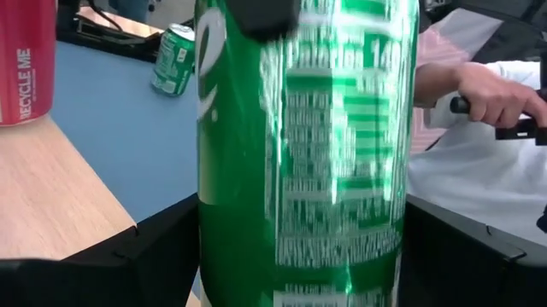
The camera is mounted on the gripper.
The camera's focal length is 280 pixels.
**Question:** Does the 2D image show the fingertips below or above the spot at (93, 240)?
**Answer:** above

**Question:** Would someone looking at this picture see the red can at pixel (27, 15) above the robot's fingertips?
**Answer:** yes

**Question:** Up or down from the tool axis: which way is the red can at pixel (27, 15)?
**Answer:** up

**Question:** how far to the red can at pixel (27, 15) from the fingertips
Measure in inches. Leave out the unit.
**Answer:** 8.8

